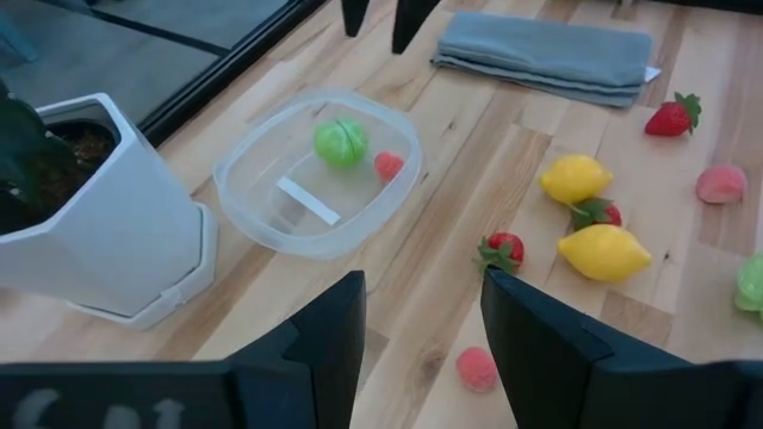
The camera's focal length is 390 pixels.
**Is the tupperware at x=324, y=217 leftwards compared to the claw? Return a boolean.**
True

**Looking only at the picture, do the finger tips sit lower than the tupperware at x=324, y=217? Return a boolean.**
True

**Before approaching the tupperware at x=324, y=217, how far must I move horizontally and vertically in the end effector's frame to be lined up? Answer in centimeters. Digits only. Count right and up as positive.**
(-6.8, -6.8)

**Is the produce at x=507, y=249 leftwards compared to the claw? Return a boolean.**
False

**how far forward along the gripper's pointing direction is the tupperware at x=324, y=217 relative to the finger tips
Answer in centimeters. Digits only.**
24.5

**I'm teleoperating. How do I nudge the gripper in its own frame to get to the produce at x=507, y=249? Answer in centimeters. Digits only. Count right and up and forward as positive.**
(8.3, -6.8, 17.4)

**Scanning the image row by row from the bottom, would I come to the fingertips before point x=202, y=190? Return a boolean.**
True

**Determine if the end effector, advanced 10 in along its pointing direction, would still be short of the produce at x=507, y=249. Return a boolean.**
False

